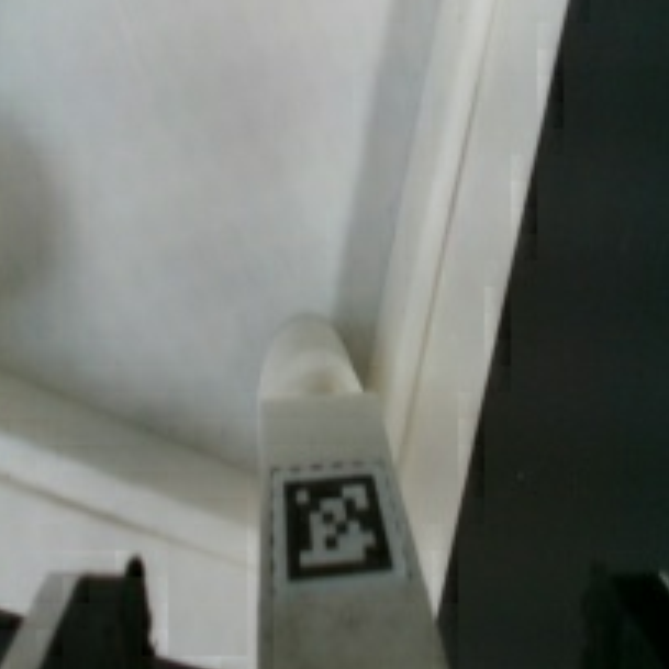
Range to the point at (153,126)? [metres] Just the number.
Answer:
0.156
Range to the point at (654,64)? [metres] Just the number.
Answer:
0.186
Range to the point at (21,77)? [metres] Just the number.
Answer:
0.148
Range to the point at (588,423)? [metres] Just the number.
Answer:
0.201
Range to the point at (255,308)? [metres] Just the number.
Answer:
0.169
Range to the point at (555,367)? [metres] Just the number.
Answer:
0.196
